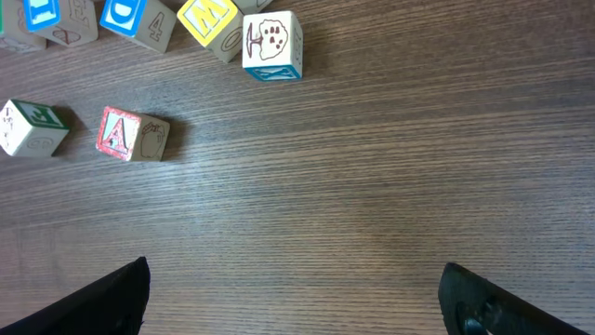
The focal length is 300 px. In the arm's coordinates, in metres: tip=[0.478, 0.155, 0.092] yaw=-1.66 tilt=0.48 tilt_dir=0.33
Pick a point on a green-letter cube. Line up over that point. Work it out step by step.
Green-letter cube: pixel (27, 126)
Going straight down, the gripper lands at: (327, 222)
Error right in the picture ≈ -0.209 m
Error up in the picture ≈ 0.064 m
Picture right, in the arm's axes = (cos(yaw), sin(yaw)) = (cos(-1.66), sin(-1.66)) = (-0.089, -0.996)
Picture up, in the arm's axes = (-sin(yaw), cos(yaw)) = (0.996, -0.089)
Move = error right × picture right + error up × picture up = -0.209 × (-0.089, -0.996) + 0.064 × (0.996, -0.089) = (0.082, 0.202) m
New position = tip + move = (0.478, 0.155) + (0.082, 0.202) = (0.560, 0.357) m
Length of the move = √(0.082² + 0.202²) = 0.218 m
Lined up to begin with (within 0.02 m)? 0.218 ≥ 0.02, so no
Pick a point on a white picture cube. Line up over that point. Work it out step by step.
White picture cube: pixel (271, 42)
Going straight down, the gripper lands at: (327, 222)
Error right in the picture ≈ -0.028 m
Error up in the picture ≈ 0.105 m
Picture right, in the arm's axes = (cos(yaw), sin(yaw)) = (cos(-1.66), sin(-1.66)) = (-0.089, -0.996)
Picture up, in the arm's axes = (-sin(yaw), cos(yaw)) = (0.996, -0.089)
Move = error right × picture right + error up × picture up = -0.028 × (-0.089, -0.996) + 0.105 × (0.996, -0.089) = (0.107, 0.019) m
New position = tip + move = (0.478, 0.155) + (0.107, 0.019) = (0.585, 0.174) m
Length of the move = √(0.107² + 0.019²) = 0.109 m
Lined up to begin with (within 0.02 m)? 0.109 ≥ 0.02, so no
